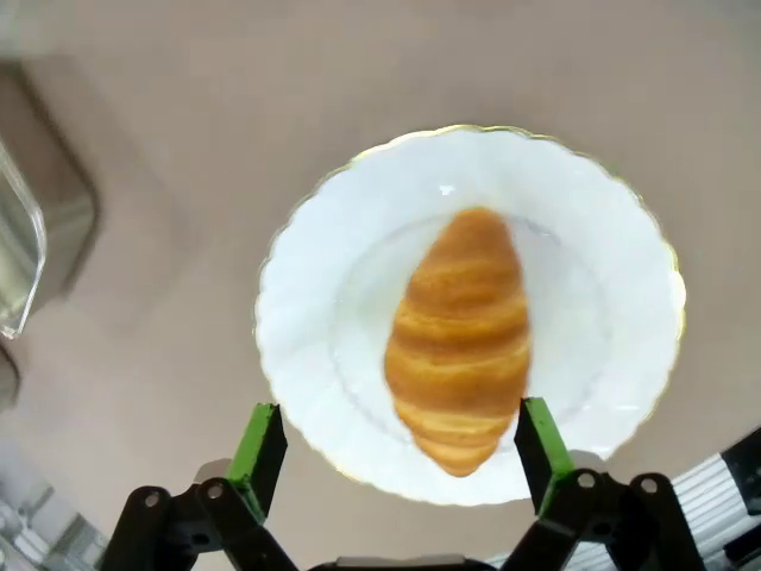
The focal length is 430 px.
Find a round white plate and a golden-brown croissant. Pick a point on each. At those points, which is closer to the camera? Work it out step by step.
Round white plate: at (297, 357), depth: about 22.6 cm
Golden-brown croissant: at (460, 338), depth: about 17.0 cm
Compare the depths: 17.0 < 22.6
Answer: golden-brown croissant
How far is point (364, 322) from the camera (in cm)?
21.2
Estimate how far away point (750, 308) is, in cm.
17.4
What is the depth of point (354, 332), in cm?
21.6
